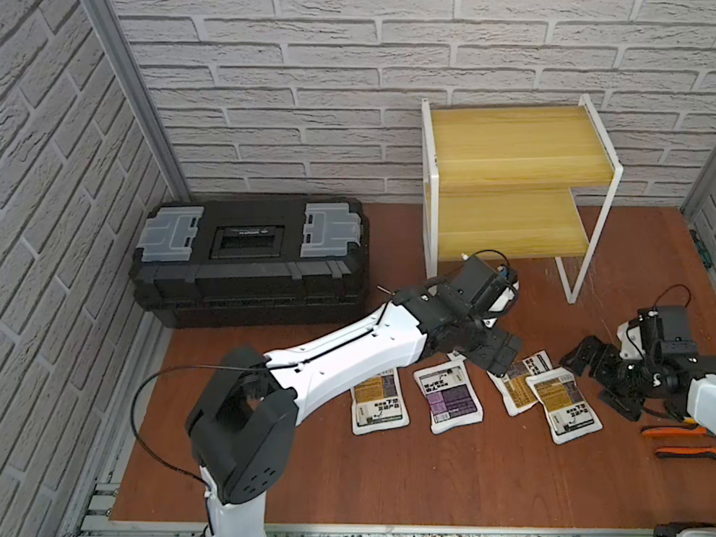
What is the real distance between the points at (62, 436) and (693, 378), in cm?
92.0
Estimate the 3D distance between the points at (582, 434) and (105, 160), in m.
0.969
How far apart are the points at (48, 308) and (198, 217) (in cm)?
27.9
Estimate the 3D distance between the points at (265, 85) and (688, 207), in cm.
98.6
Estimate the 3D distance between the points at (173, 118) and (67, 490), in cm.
70.8
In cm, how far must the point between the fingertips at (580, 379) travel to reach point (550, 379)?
6.2
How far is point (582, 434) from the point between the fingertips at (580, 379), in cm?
9.4
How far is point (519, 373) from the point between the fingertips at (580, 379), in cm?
11.2
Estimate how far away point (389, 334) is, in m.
0.569
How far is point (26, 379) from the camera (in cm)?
74.5
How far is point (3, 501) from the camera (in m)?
0.715
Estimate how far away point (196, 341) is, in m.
1.010
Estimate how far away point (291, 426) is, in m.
0.462
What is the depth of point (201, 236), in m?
0.943
